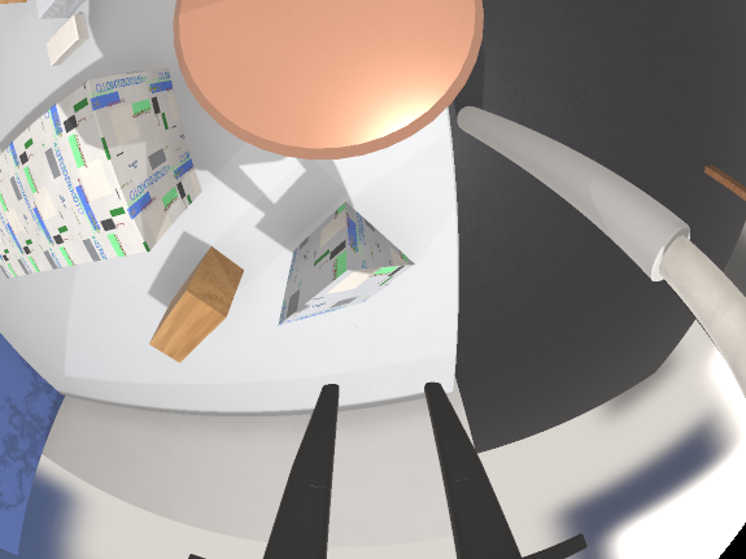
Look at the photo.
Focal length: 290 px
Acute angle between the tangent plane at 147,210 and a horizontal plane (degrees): 90
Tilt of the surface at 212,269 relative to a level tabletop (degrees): 90
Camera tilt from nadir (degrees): 41
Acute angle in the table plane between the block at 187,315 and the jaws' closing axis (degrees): 42
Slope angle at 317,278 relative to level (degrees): 90
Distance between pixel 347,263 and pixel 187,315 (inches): 5
